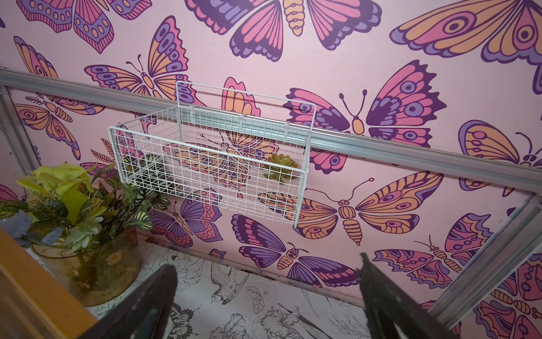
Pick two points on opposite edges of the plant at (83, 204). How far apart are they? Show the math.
Actual span ≈ 14.8 cm
Endpoints: (83, 168), (85, 249)
Span in pixels = √((85 - 83)² + (249 - 168)²) = 81 px
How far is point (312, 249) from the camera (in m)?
0.511
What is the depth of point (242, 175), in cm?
46.7
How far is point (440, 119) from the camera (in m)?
0.332
